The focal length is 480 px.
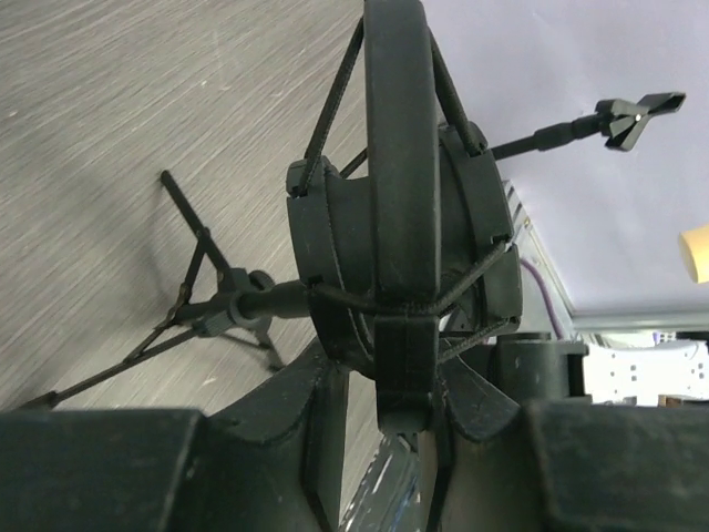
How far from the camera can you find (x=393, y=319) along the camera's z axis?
79 mm

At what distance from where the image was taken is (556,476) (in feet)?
0.10

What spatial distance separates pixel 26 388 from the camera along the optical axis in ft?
0.88

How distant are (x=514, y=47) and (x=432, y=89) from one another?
556 mm

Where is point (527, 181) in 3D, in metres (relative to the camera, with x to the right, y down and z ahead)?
(0.250, -0.122, 0.673)

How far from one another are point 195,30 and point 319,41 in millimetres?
129

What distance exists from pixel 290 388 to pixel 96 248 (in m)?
0.26

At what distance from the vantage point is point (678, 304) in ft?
2.24

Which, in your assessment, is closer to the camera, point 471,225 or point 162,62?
point 471,225

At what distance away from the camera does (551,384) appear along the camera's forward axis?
413 mm

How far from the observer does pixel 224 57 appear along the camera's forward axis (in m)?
0.38

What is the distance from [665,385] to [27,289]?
541 millimetres

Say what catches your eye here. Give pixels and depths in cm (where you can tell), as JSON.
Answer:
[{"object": "clip", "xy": [640, 109], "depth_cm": 42.6}, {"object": "ring", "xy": [401, 188]}]

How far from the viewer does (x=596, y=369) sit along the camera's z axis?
0.43 metres

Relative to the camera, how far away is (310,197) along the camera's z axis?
0.359ft

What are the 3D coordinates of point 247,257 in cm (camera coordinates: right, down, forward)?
(-8.1, -0.6, 37.2)

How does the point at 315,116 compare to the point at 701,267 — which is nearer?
the point at 701,267

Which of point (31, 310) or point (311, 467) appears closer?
point (311, 467)
